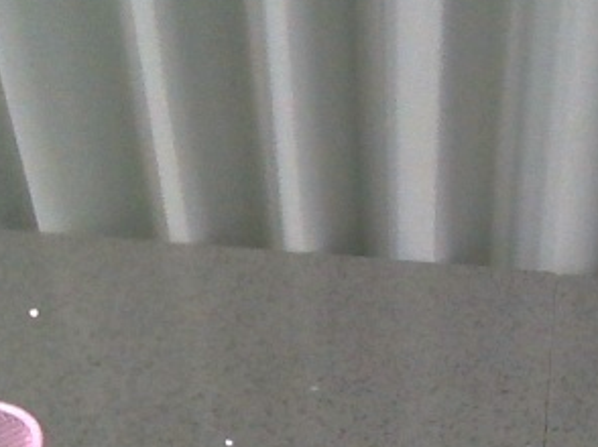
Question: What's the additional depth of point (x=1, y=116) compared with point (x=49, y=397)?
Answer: Approximately 273 mm.

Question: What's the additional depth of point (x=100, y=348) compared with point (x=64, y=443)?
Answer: Approximately 104 mm.

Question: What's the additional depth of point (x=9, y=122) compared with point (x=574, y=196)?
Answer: Approximately 177 mm.

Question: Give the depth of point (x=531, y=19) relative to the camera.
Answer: Somewhere near 639 mm.

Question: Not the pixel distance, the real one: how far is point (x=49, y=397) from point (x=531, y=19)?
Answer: Roughly 452 mm in a straight line.

